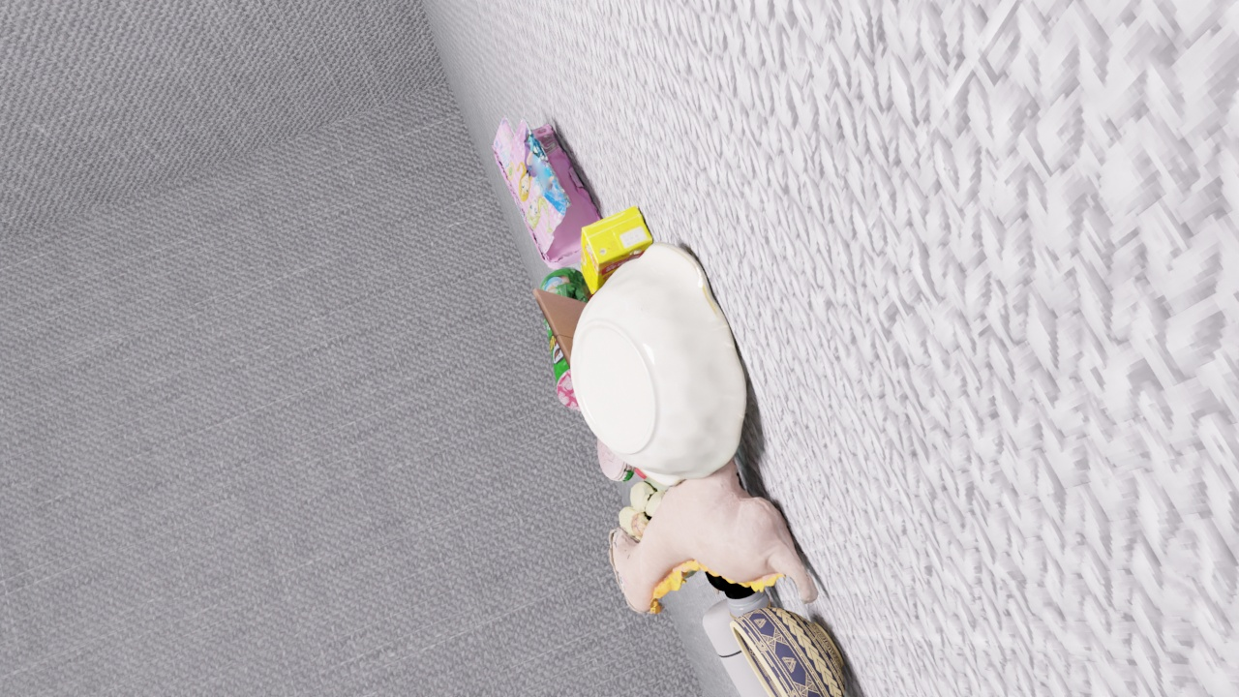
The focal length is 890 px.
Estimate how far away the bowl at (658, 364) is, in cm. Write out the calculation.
Edge pixels: (661, 243), (661, 485)
Actual size across the line of sight ≈ 19.5 cm
Size in the image = 485 - 243 = 242 px
Depth = focal length * actual size / size in the image = 890 * 19.5 / 242 = 71.7 cm
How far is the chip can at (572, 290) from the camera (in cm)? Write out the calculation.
Edge pixels: (557, 268), (578, 410)
Actual size across the line of sight ≈ 18.2 cm
Size in the image = sqrt((578 - 557)^2 + (410 - 268)^2) = 144 px
Depth = focal length * actual size / size in the image = 890 * 18.2 / 144 = 112.5 cm
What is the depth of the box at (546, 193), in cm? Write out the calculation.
Edge pixels: (504, 118), (575, 266)
Actual size across the line of sight ≈ 19.7 cm
Size in the image = sqrt((575 - 504)^2 + (266 - 118)^2) = 164 px
Depth = focal length * actual size / size in the image = 890 * 19.7 / 164 = 106.9 cm
